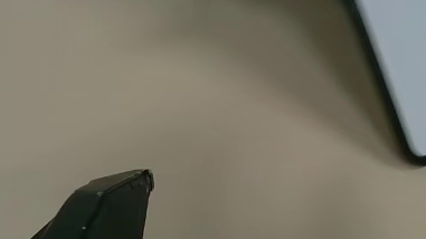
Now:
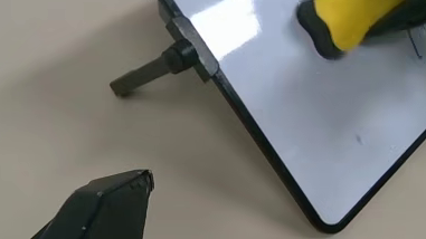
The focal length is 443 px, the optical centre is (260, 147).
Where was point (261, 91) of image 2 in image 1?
out of view
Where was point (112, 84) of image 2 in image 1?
out of view
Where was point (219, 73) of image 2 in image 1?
out of view
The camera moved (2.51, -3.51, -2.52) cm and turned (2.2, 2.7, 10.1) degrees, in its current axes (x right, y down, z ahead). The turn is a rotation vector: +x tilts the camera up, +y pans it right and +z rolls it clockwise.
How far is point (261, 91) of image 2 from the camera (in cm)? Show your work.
In image 1: out of view, so can't triangulate
Depth by eye ≈ 18.9 cm
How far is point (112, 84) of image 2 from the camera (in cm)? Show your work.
In image 1: out of view, so can't triangulate
Depth by eye ≈ 23.0 cm
